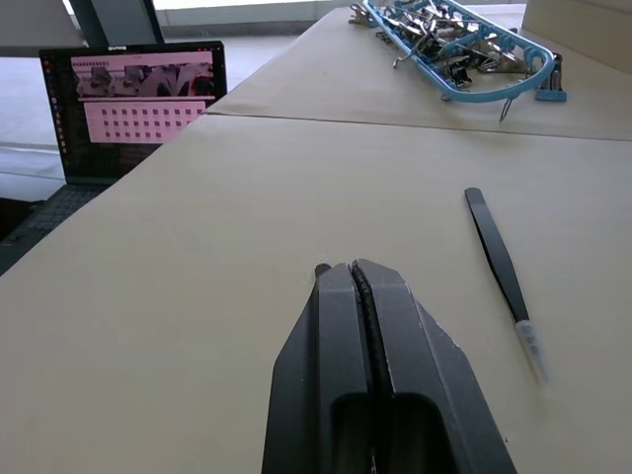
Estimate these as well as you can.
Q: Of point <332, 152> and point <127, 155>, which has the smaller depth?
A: Point <332, 152>
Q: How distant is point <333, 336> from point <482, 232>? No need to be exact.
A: 15 cm
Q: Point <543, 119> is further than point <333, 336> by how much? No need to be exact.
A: 21 cm
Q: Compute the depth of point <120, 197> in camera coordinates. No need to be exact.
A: 24 cm
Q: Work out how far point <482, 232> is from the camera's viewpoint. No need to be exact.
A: 19 cm
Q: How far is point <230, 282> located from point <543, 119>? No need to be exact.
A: 25 cm
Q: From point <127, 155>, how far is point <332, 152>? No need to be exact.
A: 53 cm
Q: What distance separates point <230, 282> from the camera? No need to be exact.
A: 17 cm
